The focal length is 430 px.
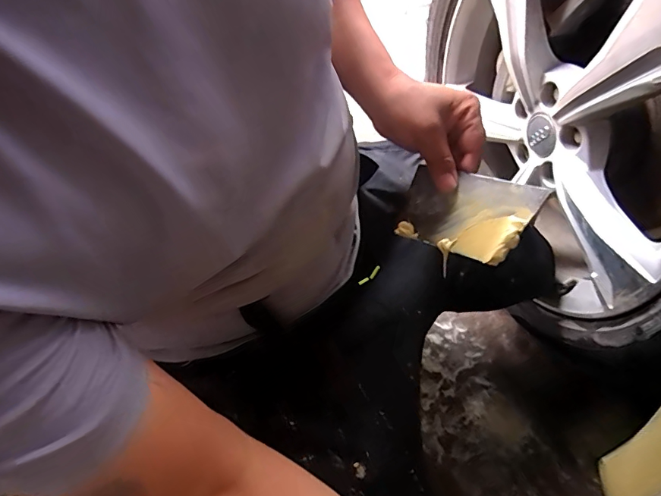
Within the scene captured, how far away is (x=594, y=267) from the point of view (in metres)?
0.522

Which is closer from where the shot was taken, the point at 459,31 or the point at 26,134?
the point at 26,134

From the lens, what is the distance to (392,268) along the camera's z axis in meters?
0.560

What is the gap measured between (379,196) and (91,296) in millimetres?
402

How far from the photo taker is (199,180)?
0.246 metres

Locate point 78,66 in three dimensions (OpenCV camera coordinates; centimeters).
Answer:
(-10.5, -7.6, 17.8)

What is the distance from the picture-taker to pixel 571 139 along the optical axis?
542 millimetres

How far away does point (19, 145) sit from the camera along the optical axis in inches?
6.50

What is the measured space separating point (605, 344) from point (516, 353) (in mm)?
243

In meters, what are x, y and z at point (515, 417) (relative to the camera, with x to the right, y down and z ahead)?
(0.310, 0.283, 0.708)

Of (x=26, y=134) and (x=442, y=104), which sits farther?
(x=442, y=104)

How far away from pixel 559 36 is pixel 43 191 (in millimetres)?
640

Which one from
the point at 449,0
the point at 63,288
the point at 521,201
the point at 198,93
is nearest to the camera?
the point at 63,288

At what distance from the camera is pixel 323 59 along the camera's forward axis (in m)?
0.342

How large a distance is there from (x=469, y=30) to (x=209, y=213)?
604mm

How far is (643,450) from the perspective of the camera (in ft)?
1.061

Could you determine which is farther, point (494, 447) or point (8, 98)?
point (494, 447)

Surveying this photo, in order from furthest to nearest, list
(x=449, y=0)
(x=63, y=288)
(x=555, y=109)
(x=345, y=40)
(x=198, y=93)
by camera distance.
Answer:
1. (x=449, y=0)
2. (x=555, y=109)
3. (x=345, y=40)
4. (x=198, y=93)
5. (x=63, y=288)

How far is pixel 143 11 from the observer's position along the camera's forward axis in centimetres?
19.7

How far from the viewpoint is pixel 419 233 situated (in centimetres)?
41.2

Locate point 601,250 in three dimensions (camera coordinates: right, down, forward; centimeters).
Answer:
(32.1, 0.3, 50.0)

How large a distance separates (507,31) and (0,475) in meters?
0.660

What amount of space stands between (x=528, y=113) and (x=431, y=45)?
242mm
